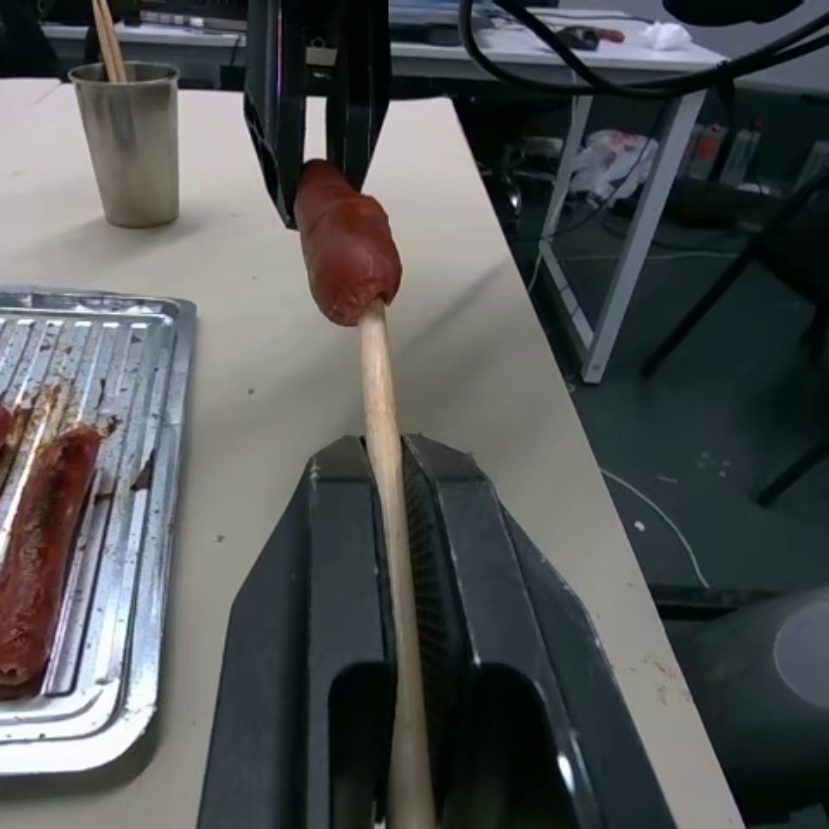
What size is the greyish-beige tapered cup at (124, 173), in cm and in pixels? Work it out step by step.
True size: about 8.2 cm
Edge pixels: (123, 83), (125, 227)
Size in the image = sqrt((125 - 123)^2 + (227 - 83)^2) = 144 px
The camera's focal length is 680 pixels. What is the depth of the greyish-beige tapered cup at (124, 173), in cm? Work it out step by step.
Depth = focal length * true size / size in the image = 680 * 8.2 / 144 = 38.7 cm
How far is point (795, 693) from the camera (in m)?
0.33
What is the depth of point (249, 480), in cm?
23.4
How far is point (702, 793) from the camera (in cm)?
15.7
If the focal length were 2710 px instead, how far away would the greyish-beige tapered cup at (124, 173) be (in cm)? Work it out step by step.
Depth = focal length * true size / size in the image = 2710 * 8.2 / 144 = 154.3 cm
